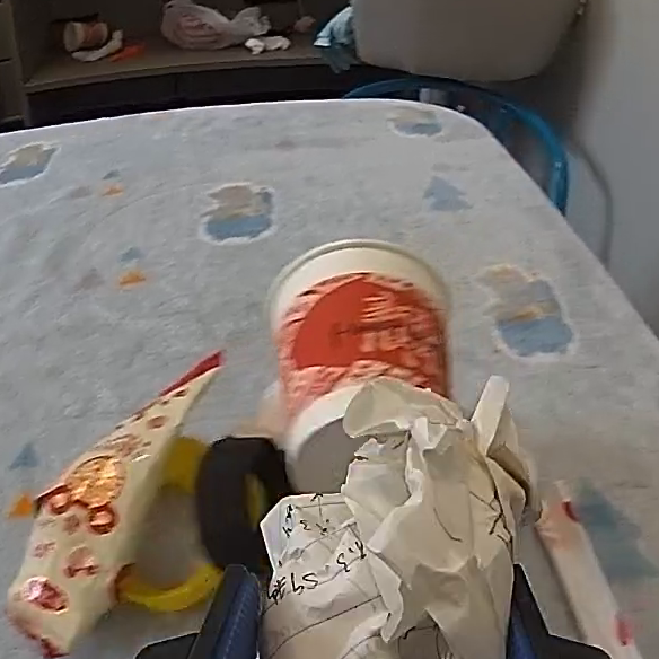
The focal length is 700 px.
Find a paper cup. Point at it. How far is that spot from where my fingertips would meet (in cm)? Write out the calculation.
Where the fingertips would meet: pixel (370, 612), depth ≈ 13.1 cm
Paper cup: pixel (358, 309), depth ≈ 22.7 cm
Forward = object depth − fingertip depth = 22.7 − 13.1 = 9.6 cm
Right of the fingertips ≈ -0.4 cm
Down from the fingertips ≈ -7.5 cm
Straight-line distance = √(forward² + right² + down²) = √(9.6² + (-0.4)² + (-7.5)²) = 12.2 cm
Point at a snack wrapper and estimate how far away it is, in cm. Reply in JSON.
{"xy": [88, 524], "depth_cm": 22.3}
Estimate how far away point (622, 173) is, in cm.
91.8
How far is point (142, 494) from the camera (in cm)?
23.0
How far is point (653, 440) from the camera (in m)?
0.32
